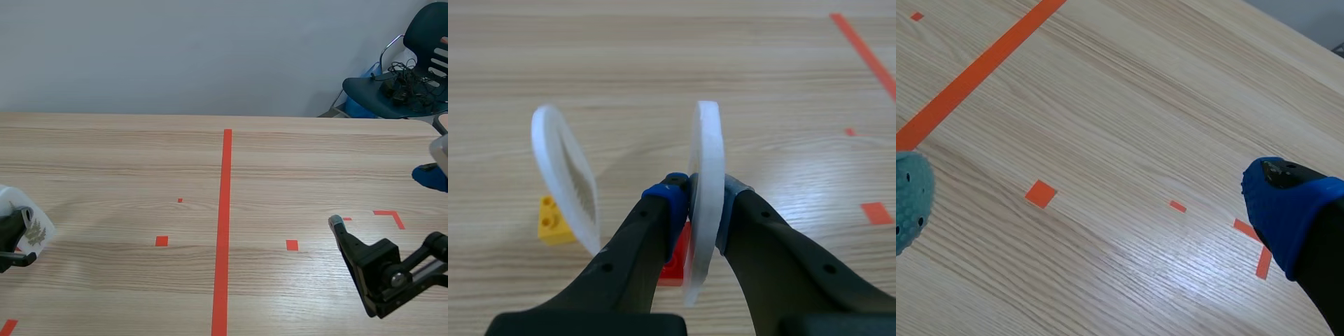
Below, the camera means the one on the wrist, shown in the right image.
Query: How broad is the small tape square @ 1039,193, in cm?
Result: 1.9 centimetres
